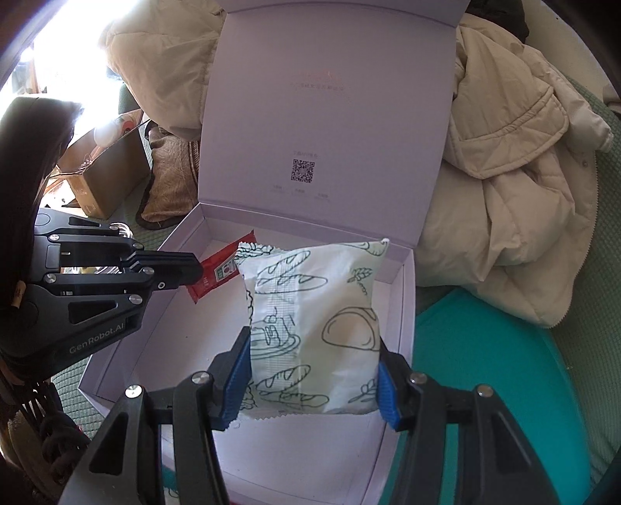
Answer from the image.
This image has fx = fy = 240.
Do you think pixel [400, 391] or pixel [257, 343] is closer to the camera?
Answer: pixel [400, 391]
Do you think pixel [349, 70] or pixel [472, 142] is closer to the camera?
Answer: pixel [349, 70]
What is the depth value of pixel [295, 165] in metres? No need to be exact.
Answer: 0.19
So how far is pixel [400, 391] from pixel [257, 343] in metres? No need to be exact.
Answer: 0.06
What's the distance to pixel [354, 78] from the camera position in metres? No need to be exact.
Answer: 0.14
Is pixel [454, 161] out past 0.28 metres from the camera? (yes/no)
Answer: no
